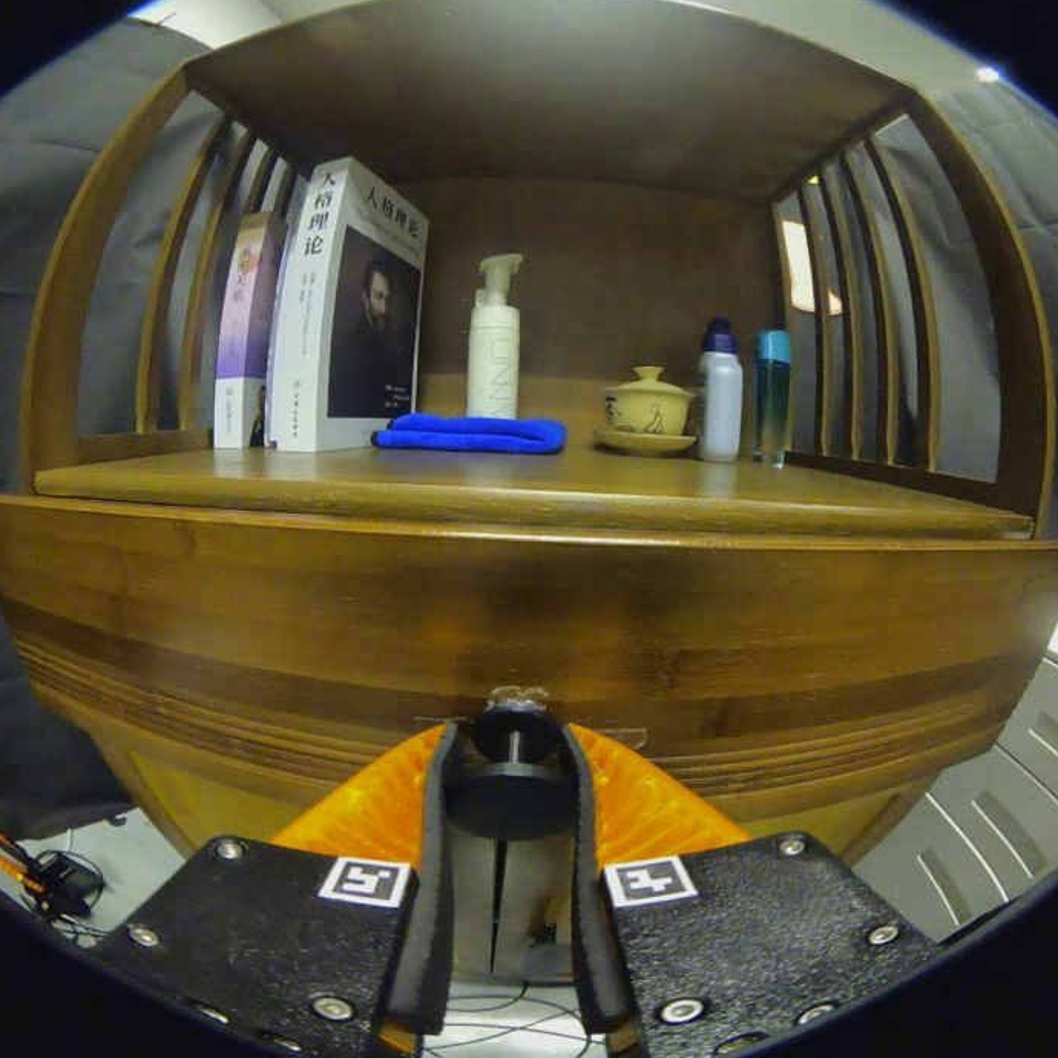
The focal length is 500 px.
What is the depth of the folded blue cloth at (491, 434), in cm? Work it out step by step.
Physical size: about 13.8 cm
Opposite edges: (384, 429), (566, 438)
Size in the image = sqrt((566 - 384)^2 + (438 - 429)^2) = 182 px
Depth = focal length * physical size / size in the image = 500 * 13.8 / 182 = 37.9 cm
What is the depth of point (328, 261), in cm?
28.1
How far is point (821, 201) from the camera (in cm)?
31.4
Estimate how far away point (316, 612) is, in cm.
16.0
